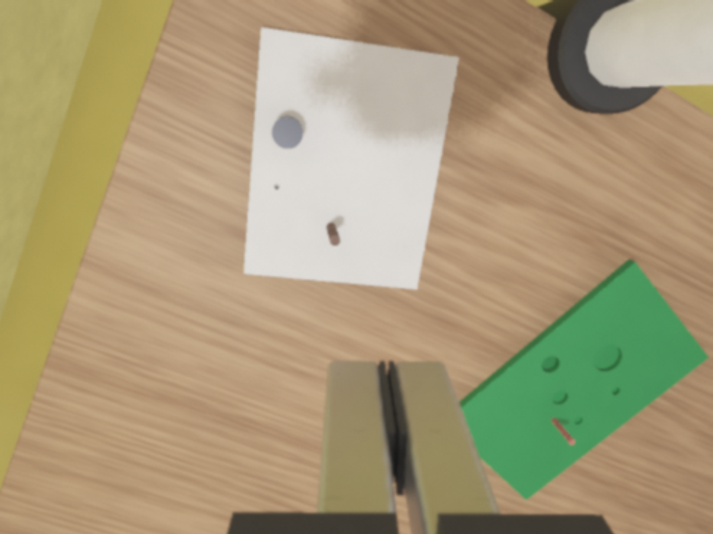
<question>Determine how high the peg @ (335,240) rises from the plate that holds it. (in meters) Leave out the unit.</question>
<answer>0.04</answer>
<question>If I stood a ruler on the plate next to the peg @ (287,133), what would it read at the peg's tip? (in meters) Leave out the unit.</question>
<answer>0.02</answer>
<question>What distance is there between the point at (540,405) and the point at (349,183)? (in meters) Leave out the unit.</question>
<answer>0.26</answer>
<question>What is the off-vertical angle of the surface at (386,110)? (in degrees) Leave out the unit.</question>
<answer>90</answer>
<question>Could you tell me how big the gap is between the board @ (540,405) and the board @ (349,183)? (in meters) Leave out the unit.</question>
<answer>0.11</answer>
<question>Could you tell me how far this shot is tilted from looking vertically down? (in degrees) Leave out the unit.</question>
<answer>19</answer>
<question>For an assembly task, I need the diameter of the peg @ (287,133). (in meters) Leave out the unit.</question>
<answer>0.02</answer>
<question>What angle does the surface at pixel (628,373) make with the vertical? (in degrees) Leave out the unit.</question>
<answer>90</answer>
